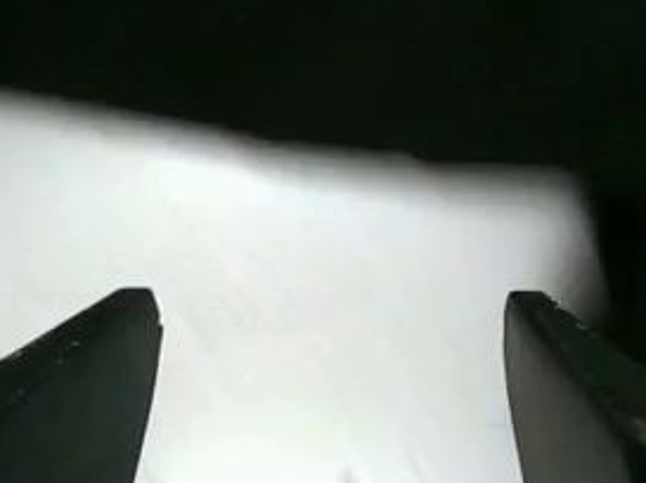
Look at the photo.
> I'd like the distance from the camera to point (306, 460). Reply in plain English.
The distance from the camera to point (306, 460) is 31 centimetres.
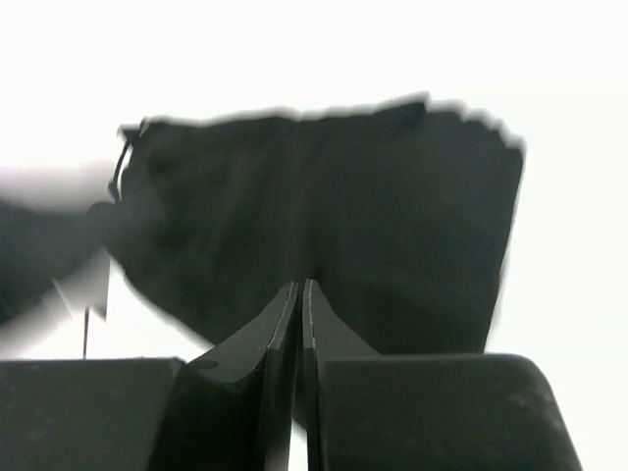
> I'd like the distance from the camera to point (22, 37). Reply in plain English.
The distance from the camera to point (22, 37) is 54 centimetres.
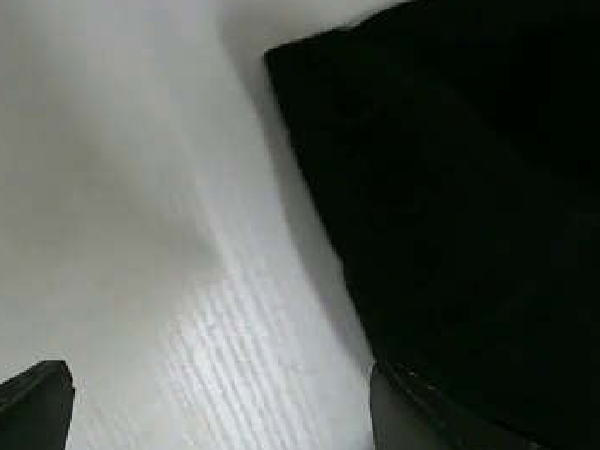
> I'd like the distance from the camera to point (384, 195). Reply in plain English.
The distance from the camera to point (384, 195) is 21 centimetres.
